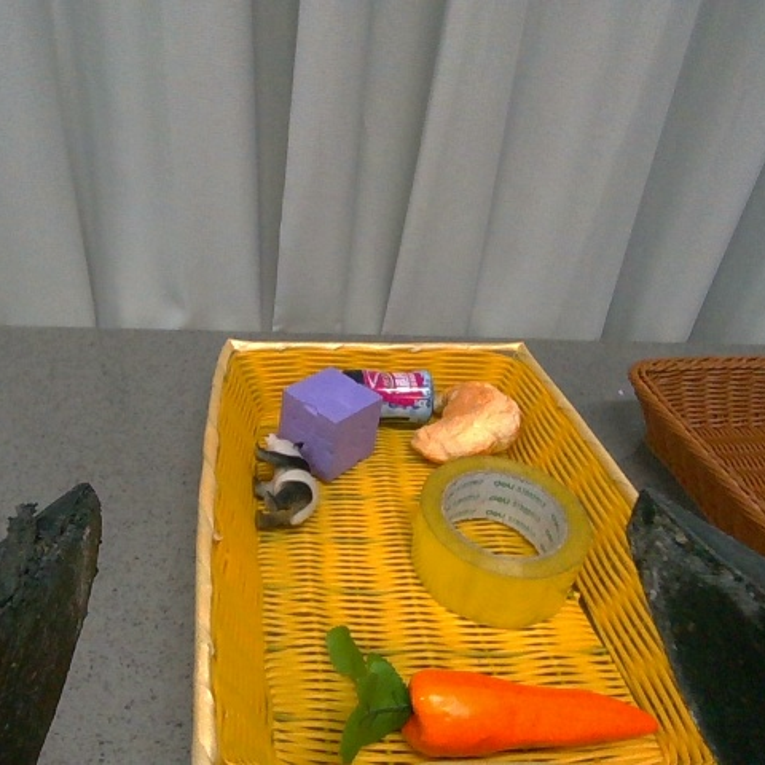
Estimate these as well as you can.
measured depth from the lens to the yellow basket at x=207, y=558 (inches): 14
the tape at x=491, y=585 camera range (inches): 15
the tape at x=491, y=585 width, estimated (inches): 4
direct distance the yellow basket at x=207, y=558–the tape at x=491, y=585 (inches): 7
